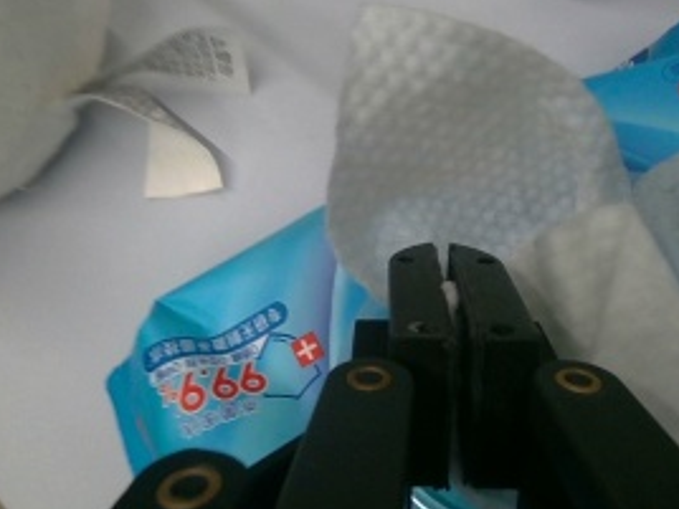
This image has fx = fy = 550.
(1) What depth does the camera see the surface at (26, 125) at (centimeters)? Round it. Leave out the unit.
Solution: 20
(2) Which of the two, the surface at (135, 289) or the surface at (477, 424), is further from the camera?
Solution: surface at (135, 289)
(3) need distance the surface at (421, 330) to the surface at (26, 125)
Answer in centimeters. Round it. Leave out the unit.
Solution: 18
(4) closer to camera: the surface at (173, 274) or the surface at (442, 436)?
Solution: surface at (442, 436)
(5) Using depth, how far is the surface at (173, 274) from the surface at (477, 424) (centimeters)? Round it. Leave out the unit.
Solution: 17
